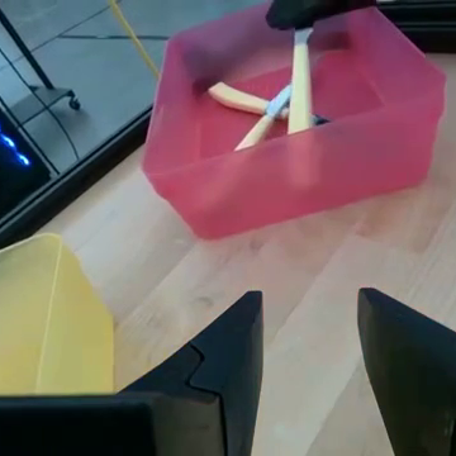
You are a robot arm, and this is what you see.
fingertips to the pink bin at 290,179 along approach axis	15 centimetres
